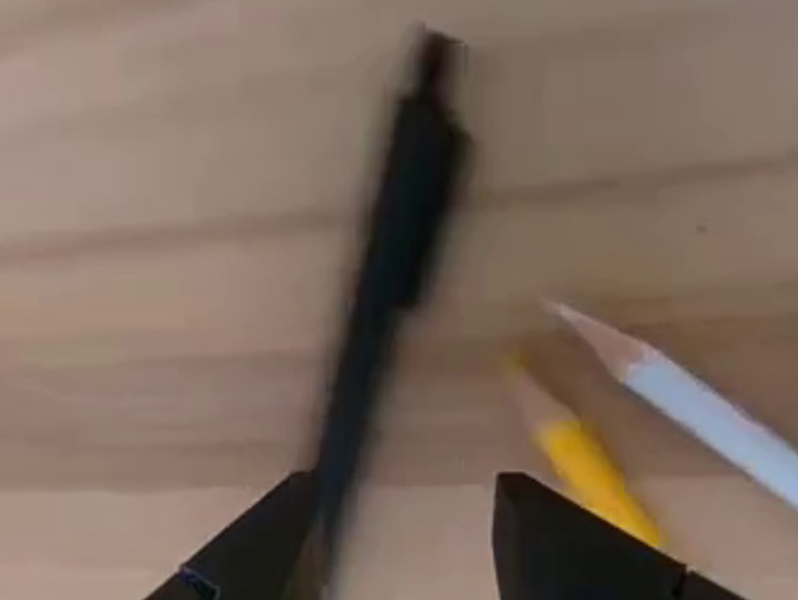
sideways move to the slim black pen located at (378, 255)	Left 0.5 centimeters.
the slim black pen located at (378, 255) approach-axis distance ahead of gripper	2.7 centimeters.
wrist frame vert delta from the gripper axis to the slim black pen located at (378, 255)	Up 2.9 centimeters.
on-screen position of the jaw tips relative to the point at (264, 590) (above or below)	Above.
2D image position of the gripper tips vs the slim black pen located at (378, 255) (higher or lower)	Lower.
